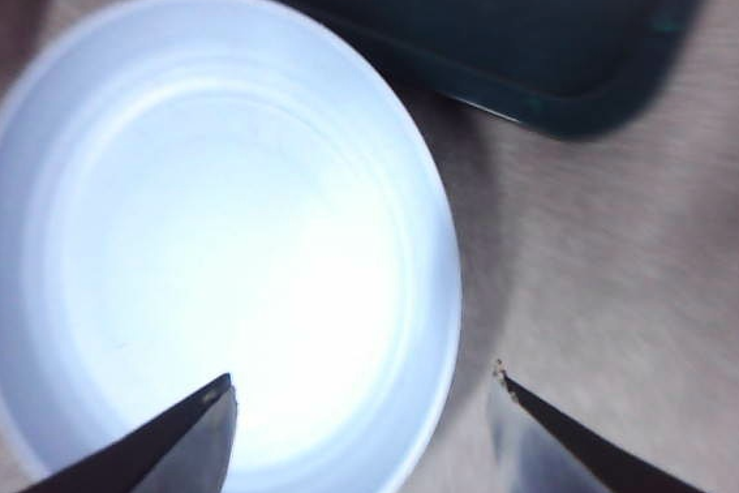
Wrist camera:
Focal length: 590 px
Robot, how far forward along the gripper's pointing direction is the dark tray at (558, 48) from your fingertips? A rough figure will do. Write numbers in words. eighty-one millimetres
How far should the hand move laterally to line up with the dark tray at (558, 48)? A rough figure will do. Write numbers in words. sixty-one millimetres right
